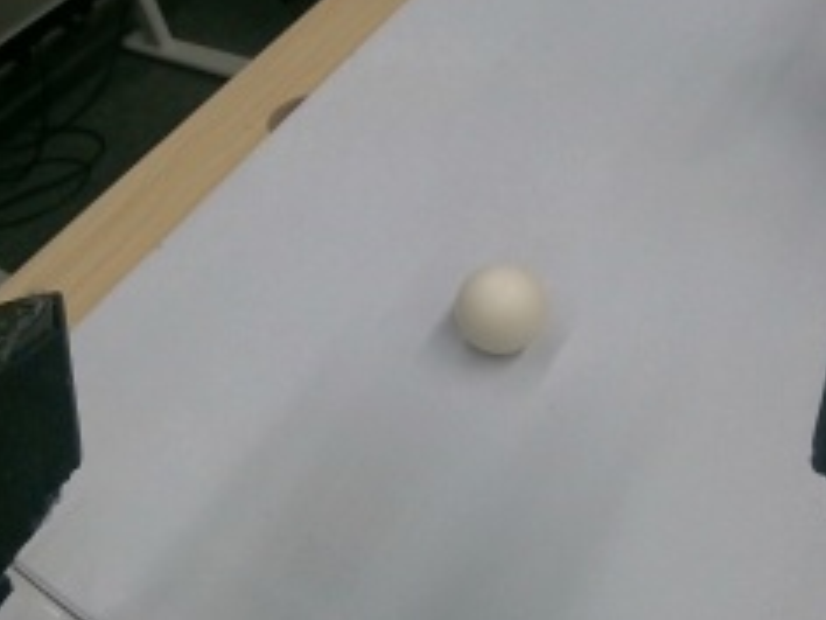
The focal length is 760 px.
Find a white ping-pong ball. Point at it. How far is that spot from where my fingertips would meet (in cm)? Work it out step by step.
Where the fingertips would meet: at (442, 320), depth ≈ 11.4 cm
White ping-pong ball: at (498, 299), depth ≈ 33.0 cm
Ahead = object depth - fingertip depth = 33.0 - 11.4 = 21.6 cm
Right of the fingertips ≈ 4.3 cm
Down from the fingertips ≈ 0.5 cm
Straight-line distance = sqrt(ahead^2 + right^2 + down^2) = sqrt(21.6^2 + 4.3^2 + 0.5^2) = 22.0 cm
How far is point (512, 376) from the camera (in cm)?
34.6
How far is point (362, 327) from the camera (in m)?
0.38
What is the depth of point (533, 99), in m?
0.47
